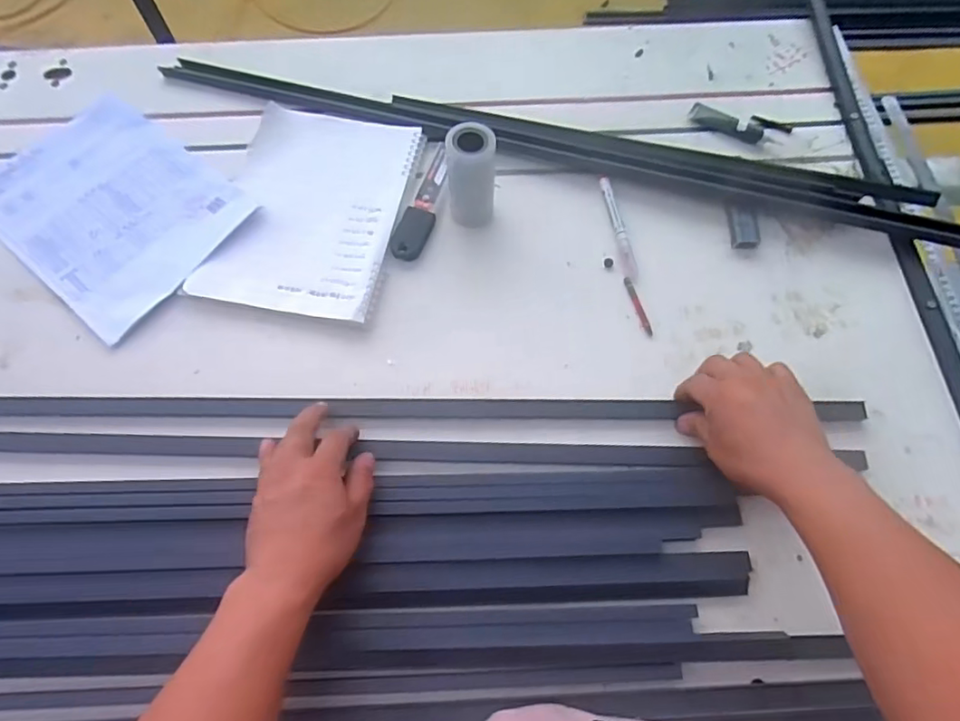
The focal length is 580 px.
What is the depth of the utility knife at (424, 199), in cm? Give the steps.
Opposite edges: (444, 147), (392, 253)
True size parallel to the image plane ≈ 13.1 cm
Size in pixels = √((444 − 392)² + (253 − 147)²) = 118 px
Distance from the camera = focal length × true size / size in pixels = 580 × 13.1 / 118 = 64.4 cm
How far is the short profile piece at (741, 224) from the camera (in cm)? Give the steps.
Opposite edges: (740, 205), (747, 249)
True size parallel to the image plane ≈ 4.8 cm
Size in pixels = √((747 − 740)² + (249 − 205)²) = 45 px
Distance from the camera = focal length × true size / size in pixels = 580 × 4.8 / 45 = 61.9 cm
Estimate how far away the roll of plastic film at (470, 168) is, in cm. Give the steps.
Opposite edges: (470, 122), (470, 227)
True size parallel to the image plane ≈ 10.9 cm
Size in pixels = 227 − 122 = 105 px
Distance from the camera = focal length × true size / size in pixels = 580 × 10.9 / 105 = 60.2 cm
